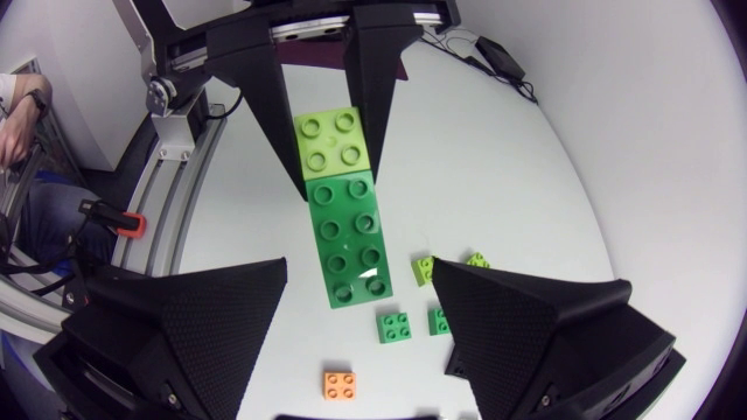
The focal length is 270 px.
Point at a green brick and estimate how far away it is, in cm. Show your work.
Location: (344, 238)
Opposite edges: (338, 175), (360, 302)
Size in the image = sqrt((360 - 338)^2 + (302 - 175)^2) = 129 px
True size: about 6.1 cm
Depth = focal length * true size / size in the image = 270 * 6.1 / 129 = 12.8 cm
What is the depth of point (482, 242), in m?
0.375
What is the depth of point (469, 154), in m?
0.479
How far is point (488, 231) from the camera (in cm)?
38.9
